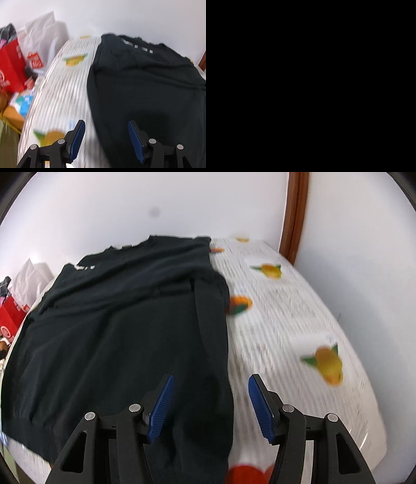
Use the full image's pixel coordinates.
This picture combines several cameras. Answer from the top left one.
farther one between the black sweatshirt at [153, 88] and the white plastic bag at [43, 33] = the white plastic bag
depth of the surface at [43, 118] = 156 mm
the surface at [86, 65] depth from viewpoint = 275 mm
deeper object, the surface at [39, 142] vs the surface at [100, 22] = the surface at [100, 22]
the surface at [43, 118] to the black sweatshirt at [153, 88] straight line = 258 mm
